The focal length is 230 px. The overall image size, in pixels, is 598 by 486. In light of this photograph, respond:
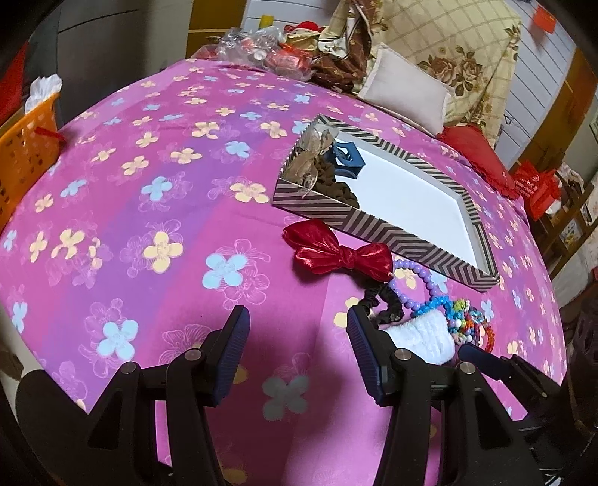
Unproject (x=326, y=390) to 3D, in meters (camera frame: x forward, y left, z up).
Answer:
(0.153, -0.021, -0.106)

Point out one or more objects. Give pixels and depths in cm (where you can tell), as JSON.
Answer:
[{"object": "tan bow", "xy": [312, 157], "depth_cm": 23.6}, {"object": "red bow", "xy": [336, 254], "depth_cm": 19.6}, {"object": "white fluffy band", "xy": [422, 335]}, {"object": "striped tray", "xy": [374, 228], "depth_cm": 22.8}, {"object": "orange basket", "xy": [26, 150]}]

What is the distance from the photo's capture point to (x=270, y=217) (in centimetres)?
23.5

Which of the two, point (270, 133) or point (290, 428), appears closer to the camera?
point (290, 428)

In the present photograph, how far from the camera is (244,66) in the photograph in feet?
1.901

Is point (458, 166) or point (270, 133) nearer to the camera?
point (270, 133)

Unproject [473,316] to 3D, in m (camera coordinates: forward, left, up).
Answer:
(0.213, -0.212, -0.079)

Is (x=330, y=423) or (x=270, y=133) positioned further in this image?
(x=270, y=133)

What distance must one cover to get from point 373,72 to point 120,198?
102.4 cm

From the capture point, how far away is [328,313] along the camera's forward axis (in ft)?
0.628

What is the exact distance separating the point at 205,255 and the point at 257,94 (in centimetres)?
45.1

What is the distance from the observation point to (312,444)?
12.5cm

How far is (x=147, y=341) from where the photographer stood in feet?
0.450

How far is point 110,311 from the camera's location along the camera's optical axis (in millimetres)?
137

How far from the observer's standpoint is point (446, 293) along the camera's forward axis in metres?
0.239

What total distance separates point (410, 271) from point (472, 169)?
690 mm

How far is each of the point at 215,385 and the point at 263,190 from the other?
22.2cm

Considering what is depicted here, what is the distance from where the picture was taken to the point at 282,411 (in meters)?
0.136
